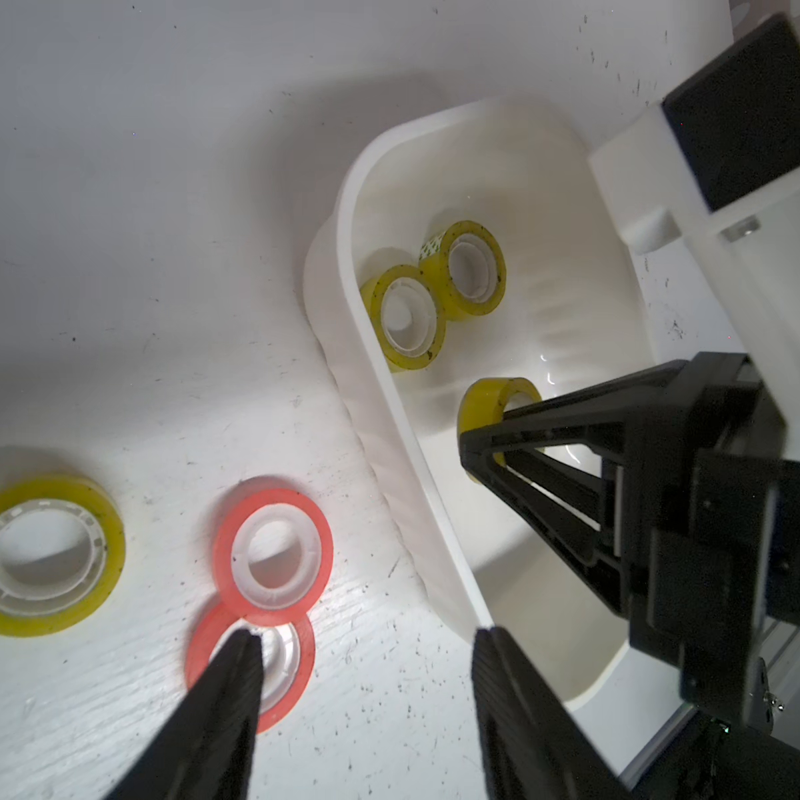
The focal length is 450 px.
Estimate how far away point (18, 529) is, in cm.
15.6
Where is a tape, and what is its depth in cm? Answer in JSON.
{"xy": [34, 562], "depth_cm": 15.8}
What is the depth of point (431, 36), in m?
0.26
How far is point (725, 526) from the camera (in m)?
0.10
